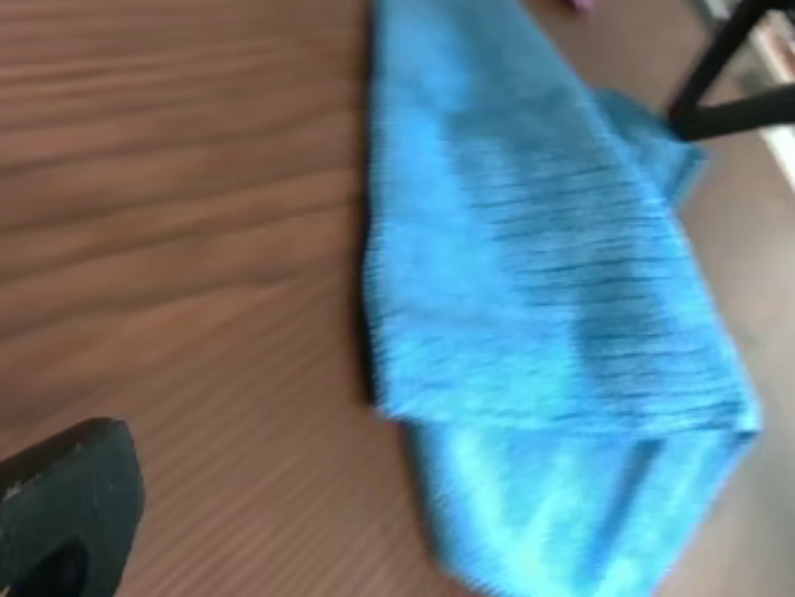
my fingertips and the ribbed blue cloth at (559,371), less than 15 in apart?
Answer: yes
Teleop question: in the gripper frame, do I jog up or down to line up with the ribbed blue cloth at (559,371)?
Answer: down
